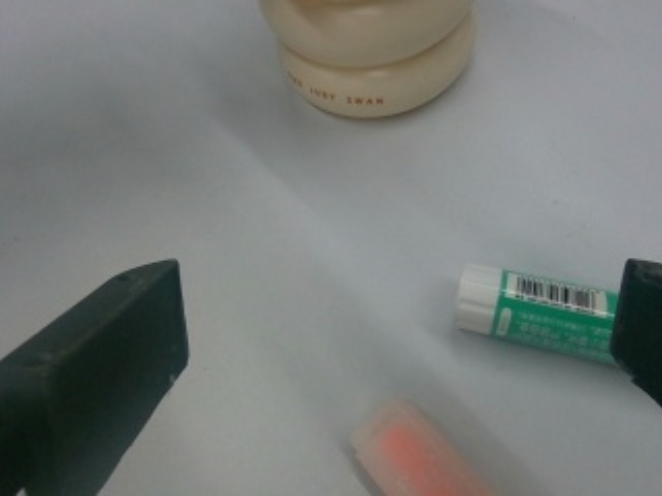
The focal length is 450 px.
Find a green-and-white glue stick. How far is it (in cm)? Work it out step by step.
Pixel: (540, 304)
Edge pixels: (532, 345), (547, 277)
Span in the image = √((547 − 532)² + (345 − 277)²) = 70 px
Real span ≈ 2.4 cm
Depth = focal length × real span ÷ span in the image = 450 × 2.4 ÷ 70 = 15.4 cm
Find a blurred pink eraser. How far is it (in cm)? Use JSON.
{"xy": [418, 443], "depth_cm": 14.4}
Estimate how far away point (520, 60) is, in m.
0.233
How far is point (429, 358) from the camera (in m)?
0.172
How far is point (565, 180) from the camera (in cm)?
19.8
